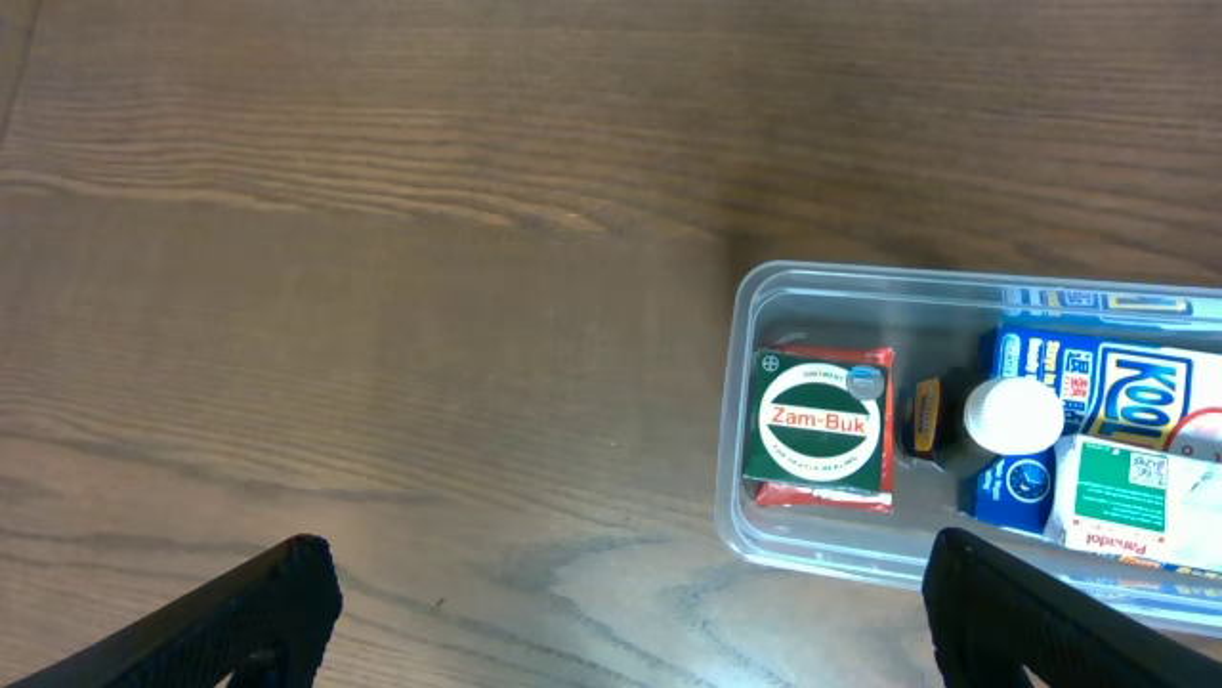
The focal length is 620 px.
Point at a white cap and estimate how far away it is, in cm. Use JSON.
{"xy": [1012, 409], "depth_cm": 24.8}
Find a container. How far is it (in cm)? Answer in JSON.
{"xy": [821, 534], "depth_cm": 34.9}
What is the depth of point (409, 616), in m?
0.39
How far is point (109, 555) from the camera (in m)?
0.43
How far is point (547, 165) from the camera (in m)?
0.41
